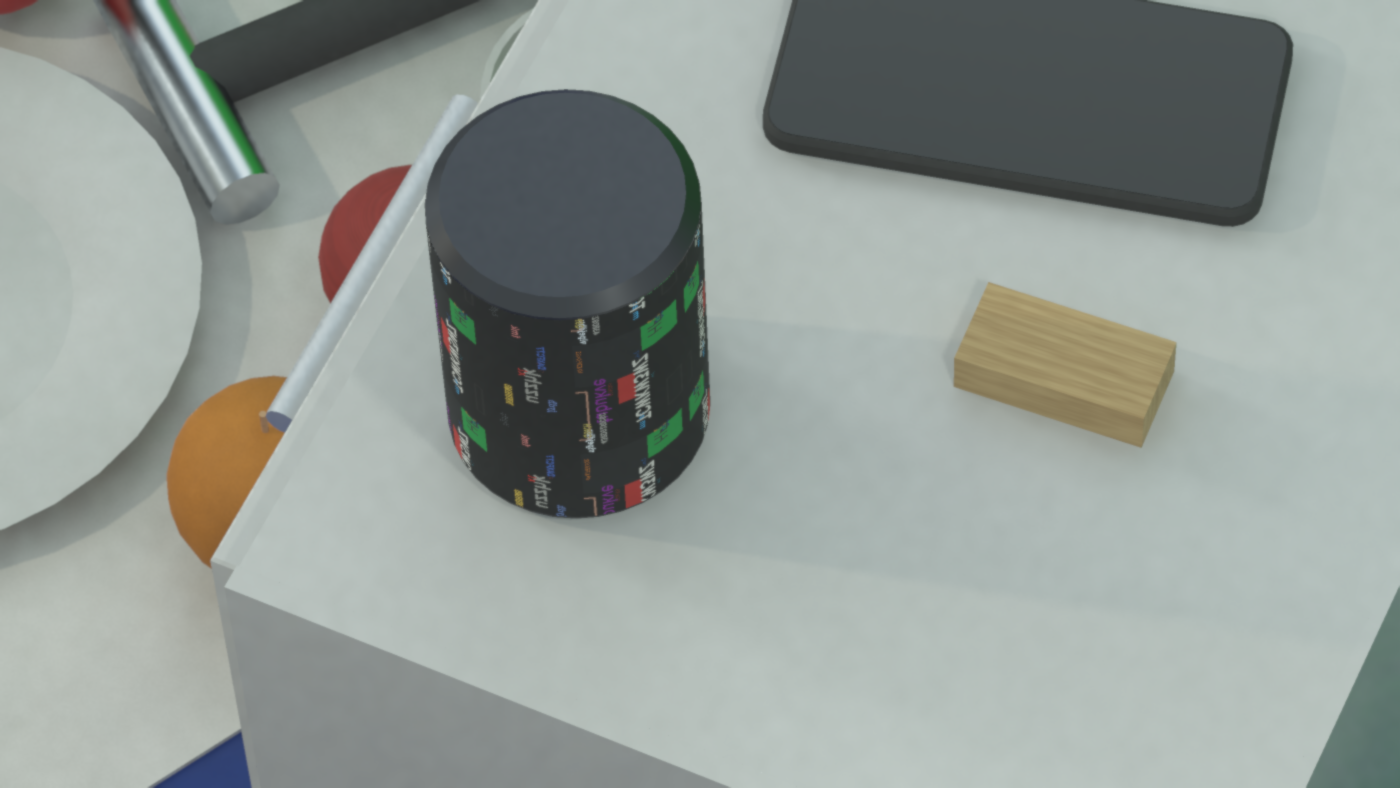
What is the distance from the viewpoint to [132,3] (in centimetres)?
215.8

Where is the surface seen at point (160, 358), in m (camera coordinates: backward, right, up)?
(-2.090, -0.188, 0.012)

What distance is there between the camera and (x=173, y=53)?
2145 millimetres

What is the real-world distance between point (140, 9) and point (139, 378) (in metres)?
0.150

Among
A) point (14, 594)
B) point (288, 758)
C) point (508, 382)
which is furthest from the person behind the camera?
point (14, 594)

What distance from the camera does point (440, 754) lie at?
1.686 m

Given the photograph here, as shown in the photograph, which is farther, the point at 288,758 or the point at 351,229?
the point at 351,229

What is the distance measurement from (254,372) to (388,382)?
0.412m

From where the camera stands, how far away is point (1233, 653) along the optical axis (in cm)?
164.2

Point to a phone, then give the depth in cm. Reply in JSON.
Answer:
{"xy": [1041, 98], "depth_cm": 173.3}

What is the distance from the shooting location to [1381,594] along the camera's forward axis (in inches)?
64.99

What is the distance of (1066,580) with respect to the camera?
1656 millimetres

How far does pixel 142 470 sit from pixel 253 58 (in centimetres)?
16.4

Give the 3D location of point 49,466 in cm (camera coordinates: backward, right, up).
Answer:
(-206.9, -22.5, -2.5)

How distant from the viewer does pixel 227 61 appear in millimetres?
2145

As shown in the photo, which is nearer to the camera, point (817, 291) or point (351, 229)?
point (817, 291)

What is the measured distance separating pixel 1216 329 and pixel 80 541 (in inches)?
20.48

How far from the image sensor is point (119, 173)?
2134 millimetres
